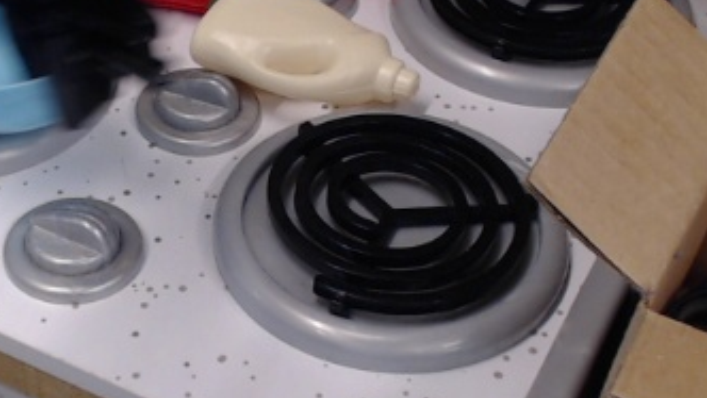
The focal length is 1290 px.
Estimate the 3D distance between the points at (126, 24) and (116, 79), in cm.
6.2
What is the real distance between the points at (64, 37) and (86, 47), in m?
0.009
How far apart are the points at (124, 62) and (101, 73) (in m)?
0.039
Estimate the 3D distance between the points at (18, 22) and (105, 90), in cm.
4.5
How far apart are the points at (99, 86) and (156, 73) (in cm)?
5.0
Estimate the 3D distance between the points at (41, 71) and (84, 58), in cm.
3.9
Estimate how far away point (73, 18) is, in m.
0.447
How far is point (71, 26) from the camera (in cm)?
44.9
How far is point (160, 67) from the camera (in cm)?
44.2
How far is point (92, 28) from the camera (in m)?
0.449
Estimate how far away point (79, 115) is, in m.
0.479
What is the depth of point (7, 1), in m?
0.459
